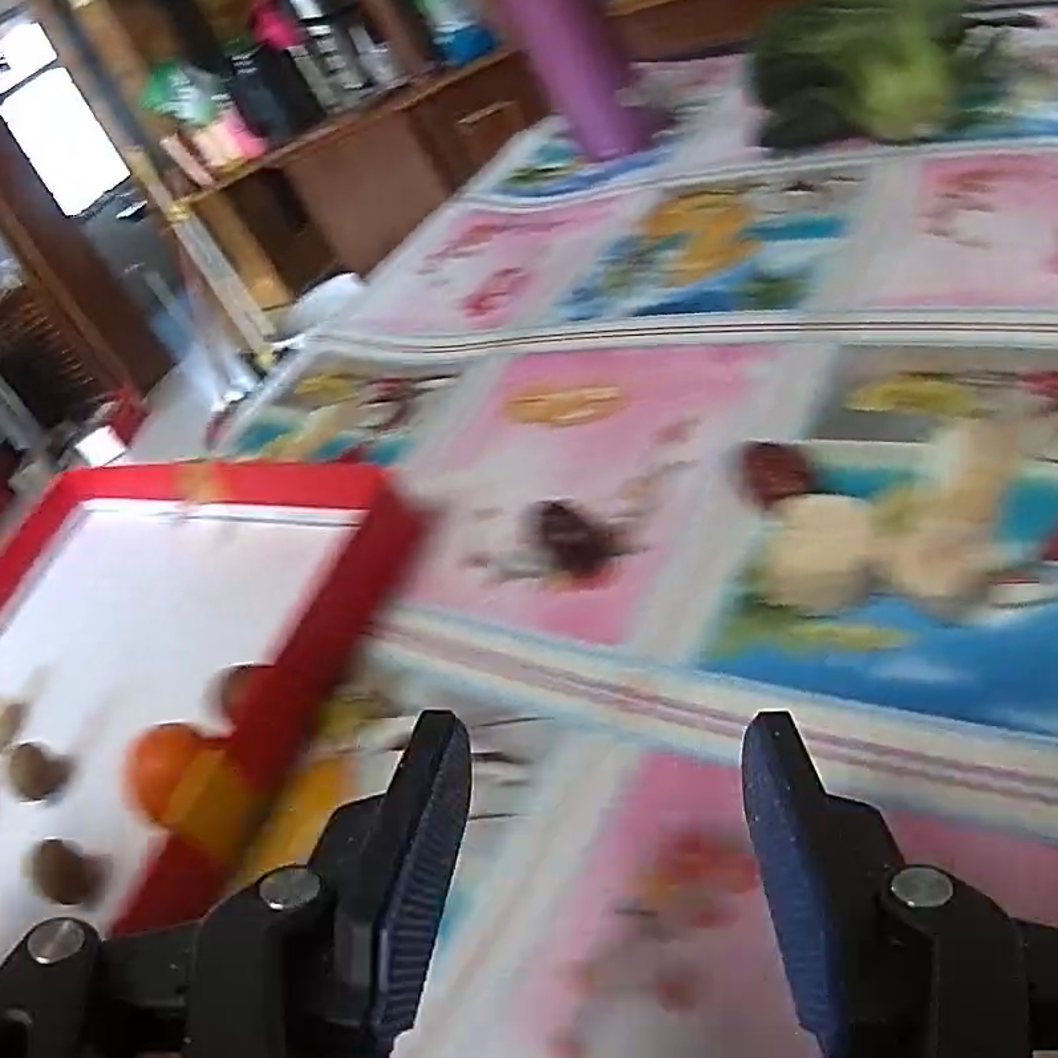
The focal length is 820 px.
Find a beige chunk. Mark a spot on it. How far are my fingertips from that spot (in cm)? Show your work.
Where the fingertips would meet: pixel (612, 744), depth ≈ 12.9 cm
Beige chunk: pixel (817, 559), depth ≈ 20.4 cm
Ahead = object depth − fingertip depth = 20.4 − 12.9 = 7.5 cm
Right of the fingertips ≈ 5.3 cm
Down from the fingertips ≈ -2.6 cm
Distance = √(ahead² + right² + down²) = √(7.5² + 5.3² + (-2.6)²) = 9.5 cm
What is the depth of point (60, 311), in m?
3.043
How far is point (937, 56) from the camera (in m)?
0.322
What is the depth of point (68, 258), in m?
2.947
